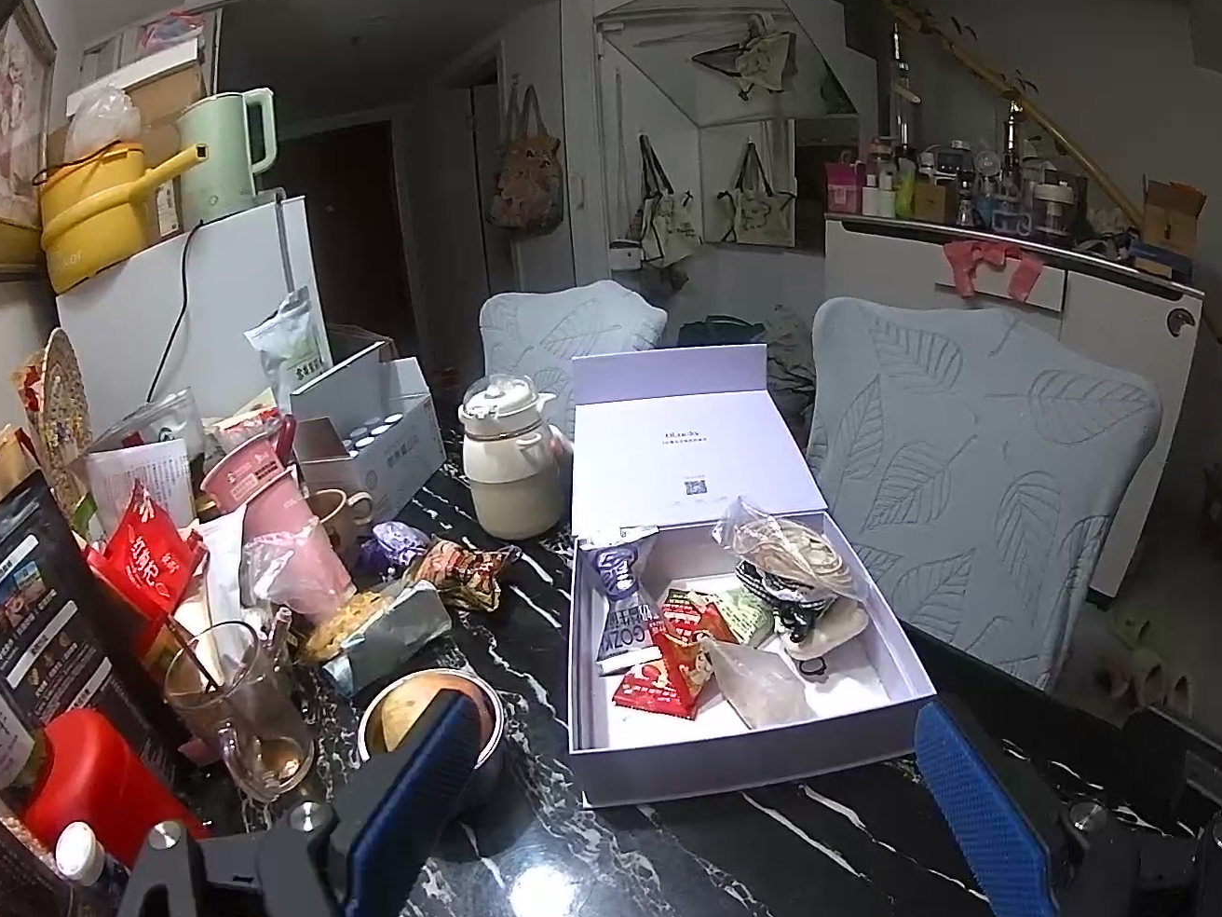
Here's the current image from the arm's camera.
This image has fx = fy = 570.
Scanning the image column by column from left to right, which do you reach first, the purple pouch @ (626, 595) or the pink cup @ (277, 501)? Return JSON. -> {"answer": "the pink cup"}
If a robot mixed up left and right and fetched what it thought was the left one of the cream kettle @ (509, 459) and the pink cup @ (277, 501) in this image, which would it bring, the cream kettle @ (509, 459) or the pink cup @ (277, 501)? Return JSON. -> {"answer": "the cream kettle"}
